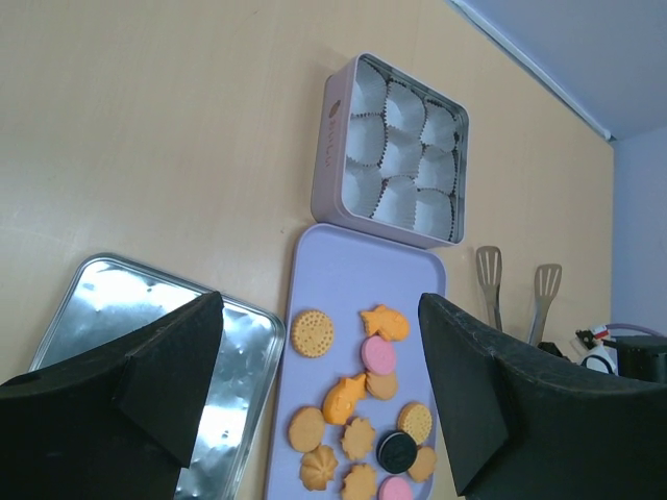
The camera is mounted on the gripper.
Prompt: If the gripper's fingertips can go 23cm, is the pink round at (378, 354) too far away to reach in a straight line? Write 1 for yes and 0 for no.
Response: 1

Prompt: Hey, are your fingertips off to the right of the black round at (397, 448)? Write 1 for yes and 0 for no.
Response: 0

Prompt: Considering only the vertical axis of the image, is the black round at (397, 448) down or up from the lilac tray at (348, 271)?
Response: down

